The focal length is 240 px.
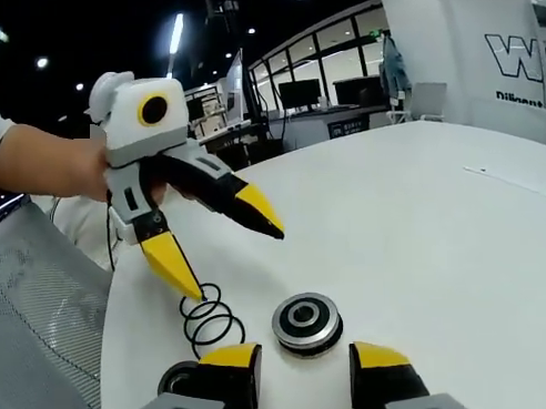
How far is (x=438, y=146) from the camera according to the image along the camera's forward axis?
1.463 feet

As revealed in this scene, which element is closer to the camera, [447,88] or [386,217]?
[386,217]

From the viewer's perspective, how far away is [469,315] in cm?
9.8

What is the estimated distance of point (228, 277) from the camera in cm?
21.2

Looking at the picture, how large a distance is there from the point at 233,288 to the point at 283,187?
0.232 meters

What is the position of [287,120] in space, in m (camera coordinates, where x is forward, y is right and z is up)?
(2.357, 0.140, 0.890)

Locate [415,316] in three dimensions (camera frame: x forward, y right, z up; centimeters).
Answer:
(11.7, 9.0, -7.0)

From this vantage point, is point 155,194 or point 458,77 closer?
point 155,194

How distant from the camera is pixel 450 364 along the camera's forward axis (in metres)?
0.078

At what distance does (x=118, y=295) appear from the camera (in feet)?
0.761

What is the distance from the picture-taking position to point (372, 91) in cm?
215.1

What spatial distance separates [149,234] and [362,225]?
0.649ft

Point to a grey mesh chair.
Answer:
(22, 340)

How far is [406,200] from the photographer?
0.845 ft

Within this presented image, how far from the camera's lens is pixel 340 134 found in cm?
206.4

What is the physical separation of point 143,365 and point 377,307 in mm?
185

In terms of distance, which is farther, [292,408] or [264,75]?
[264,75]

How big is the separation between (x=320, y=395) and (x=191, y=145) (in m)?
0.215
